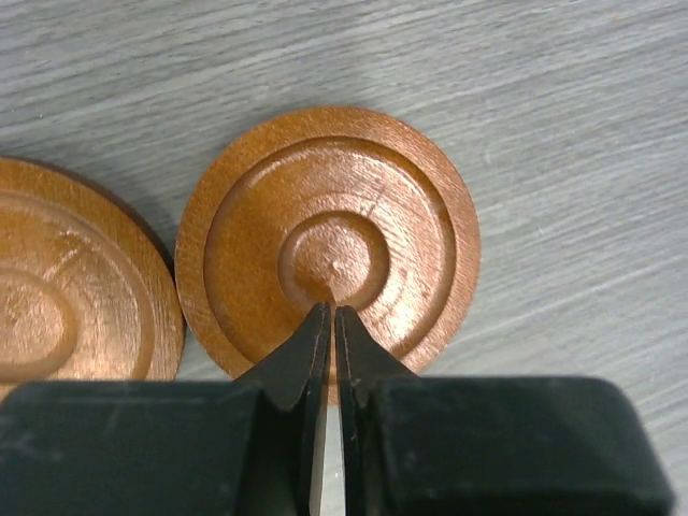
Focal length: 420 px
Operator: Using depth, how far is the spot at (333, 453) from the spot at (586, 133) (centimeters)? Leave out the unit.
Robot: 16.9
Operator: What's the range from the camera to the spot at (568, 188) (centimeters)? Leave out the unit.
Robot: 17.3
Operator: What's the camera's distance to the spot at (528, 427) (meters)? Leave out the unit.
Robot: 0.032
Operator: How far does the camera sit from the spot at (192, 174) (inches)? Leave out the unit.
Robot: 5.6
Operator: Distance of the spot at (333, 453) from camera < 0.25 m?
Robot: yes
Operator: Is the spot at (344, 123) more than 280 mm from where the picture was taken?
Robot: no
